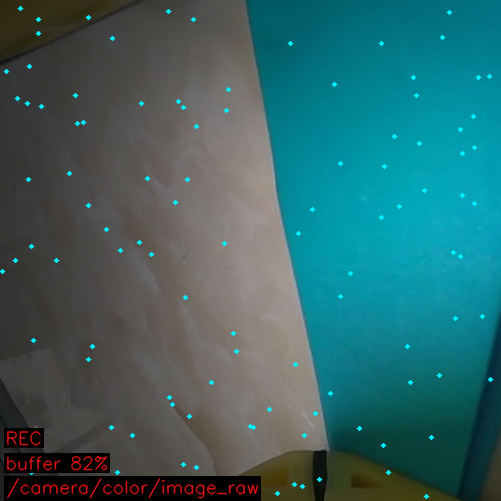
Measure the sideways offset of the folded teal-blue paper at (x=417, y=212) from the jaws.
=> 0.5in right
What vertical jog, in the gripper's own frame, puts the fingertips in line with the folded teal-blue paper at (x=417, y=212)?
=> 1.9in up
